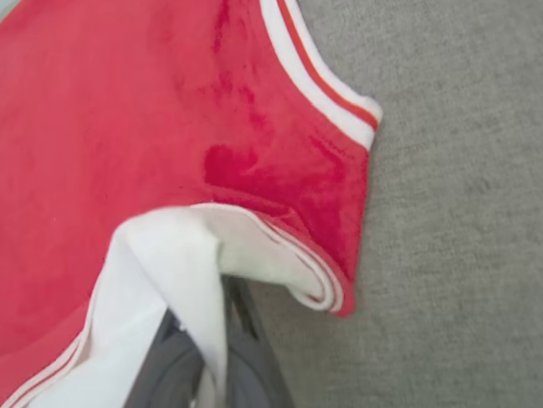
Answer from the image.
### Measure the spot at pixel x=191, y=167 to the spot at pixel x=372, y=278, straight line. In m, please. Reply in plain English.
Straight-line distance, the spot at pixel x=191, y=167 to the spot at pixel x=372, y=278: 0.079 m.

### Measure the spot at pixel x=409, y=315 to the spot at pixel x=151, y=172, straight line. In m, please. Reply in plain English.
Straight-line distance, the spot at pixel x=409, y=315 to the spot at pixel x=151, y=172: 0.115 m.

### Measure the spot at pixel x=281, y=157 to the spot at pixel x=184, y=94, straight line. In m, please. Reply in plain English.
Straight-line distance, the spot at pixel x=281, y=157 to the spot at pixel x=184, y=94: 0.059 m.

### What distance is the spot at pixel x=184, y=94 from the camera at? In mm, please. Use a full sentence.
Measured from the camera, the spot at pixel x=184, y=94 is 180 mm away.

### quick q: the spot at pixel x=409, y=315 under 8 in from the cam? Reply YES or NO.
YES

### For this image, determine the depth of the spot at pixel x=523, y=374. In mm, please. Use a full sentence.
In camera coordinates, the spot at pixel x=523, y=374 has a depth of 114 mm.

